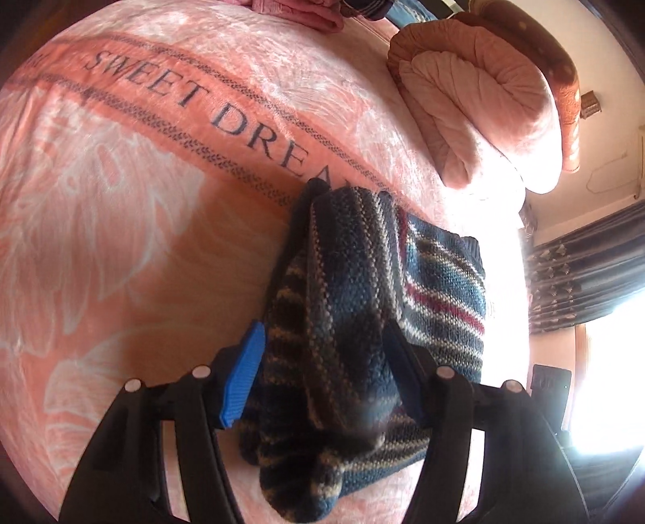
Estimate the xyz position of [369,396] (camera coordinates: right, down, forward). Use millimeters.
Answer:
(25, 71, 119)

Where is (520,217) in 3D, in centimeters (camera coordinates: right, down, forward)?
(162.4, -39.6, 153.9)

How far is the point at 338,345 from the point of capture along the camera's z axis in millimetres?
136

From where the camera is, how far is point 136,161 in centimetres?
14.4

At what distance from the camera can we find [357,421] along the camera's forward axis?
114 mm

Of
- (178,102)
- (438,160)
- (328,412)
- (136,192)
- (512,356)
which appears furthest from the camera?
(512,356)

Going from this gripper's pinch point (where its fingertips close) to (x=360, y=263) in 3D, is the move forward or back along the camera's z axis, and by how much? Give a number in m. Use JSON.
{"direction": "forward", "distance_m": 0.027}

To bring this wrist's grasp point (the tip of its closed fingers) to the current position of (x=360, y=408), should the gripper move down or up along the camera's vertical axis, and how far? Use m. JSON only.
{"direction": "down", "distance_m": 0.042}

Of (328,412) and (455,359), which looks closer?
(328,412)

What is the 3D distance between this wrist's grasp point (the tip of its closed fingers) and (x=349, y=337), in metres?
0.018

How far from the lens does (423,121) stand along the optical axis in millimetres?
475

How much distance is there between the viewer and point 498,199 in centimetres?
54.1

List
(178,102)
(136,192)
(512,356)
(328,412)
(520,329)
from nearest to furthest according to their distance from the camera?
(328,412)
(136,192)
(178,102)
(512,356)
(520,329)

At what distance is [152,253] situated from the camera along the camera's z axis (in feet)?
0.479

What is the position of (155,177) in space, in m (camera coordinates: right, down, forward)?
(-0.134, -0.070, 0.154)

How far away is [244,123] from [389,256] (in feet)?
0.641

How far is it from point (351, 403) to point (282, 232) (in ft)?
0.498

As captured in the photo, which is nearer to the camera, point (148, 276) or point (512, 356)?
point (148, 276)

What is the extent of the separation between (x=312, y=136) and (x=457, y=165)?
0.338 m

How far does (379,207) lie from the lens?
0.187m

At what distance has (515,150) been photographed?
14.34 inches

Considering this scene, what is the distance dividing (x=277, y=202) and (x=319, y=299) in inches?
4.47

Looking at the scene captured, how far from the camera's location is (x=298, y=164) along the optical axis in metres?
0.245

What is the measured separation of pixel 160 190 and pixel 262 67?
0.774 ft

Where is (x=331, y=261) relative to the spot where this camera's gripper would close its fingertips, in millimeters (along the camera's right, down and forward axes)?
(6, -37, 27)

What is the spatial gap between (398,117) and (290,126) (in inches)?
12.28

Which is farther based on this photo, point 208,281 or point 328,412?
point 208,281
